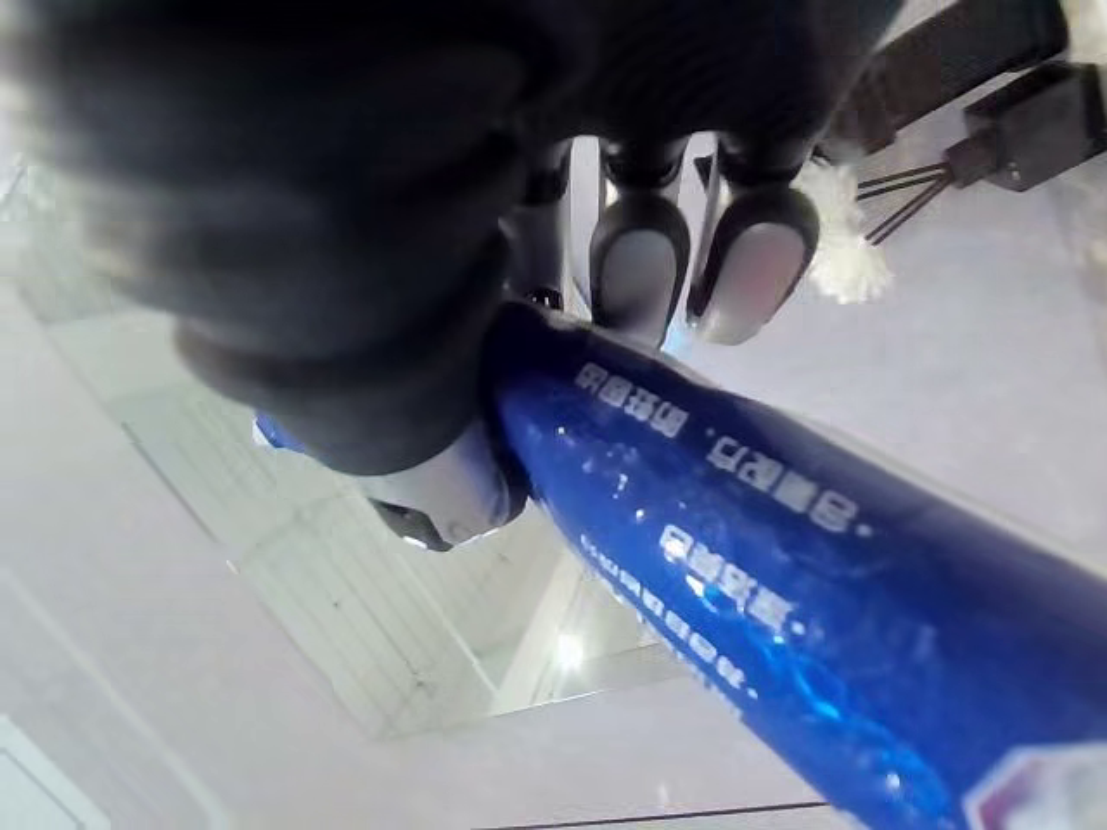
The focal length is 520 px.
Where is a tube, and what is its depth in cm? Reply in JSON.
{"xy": [761, 573], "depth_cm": 6.4}
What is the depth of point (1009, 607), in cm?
5.0
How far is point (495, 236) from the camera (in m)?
0.068
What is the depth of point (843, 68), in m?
0.065
